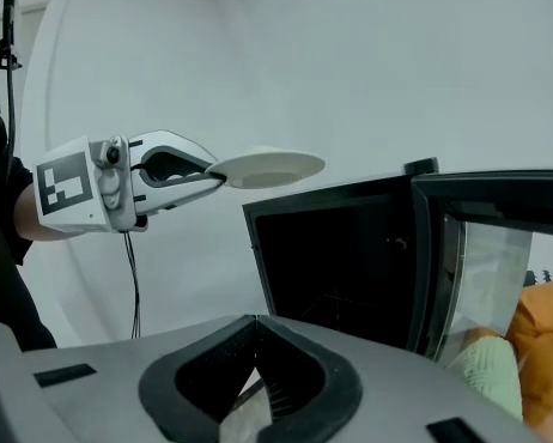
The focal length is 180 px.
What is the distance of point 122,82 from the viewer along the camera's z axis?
47.8 centimetres

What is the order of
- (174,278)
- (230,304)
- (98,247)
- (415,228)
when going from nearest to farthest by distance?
(415,228) < (98,247) < (174,278) < (230,304)

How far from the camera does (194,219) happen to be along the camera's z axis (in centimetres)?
66.2

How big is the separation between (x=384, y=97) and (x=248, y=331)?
2.764 ft

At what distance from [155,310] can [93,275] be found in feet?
0.800

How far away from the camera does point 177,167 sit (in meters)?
0.193

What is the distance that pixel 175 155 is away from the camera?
17.6cm

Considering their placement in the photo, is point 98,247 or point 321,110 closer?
point 98,247

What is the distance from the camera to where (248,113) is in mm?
900

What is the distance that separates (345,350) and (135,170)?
228 millimetres

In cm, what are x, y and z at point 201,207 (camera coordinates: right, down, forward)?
(-29.9, -5.7, 68.8)

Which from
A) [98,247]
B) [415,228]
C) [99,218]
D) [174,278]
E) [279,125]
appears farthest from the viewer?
[279,125]

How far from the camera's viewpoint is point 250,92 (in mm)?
925

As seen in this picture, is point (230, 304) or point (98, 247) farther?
point (230, 304)

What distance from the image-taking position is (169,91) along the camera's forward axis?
61.6 centimetres

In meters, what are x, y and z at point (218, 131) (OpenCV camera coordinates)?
(-0.262, -0.425, 0.769)

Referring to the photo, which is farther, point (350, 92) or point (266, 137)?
point (266, 137)

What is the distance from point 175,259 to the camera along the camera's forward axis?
59.5 cm

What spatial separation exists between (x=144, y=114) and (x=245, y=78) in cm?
65.6

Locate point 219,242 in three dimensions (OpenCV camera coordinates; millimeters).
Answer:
(-236, 87, 726)

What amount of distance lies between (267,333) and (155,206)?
164 mm

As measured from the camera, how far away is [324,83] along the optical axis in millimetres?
705

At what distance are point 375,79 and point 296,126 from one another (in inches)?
16.30
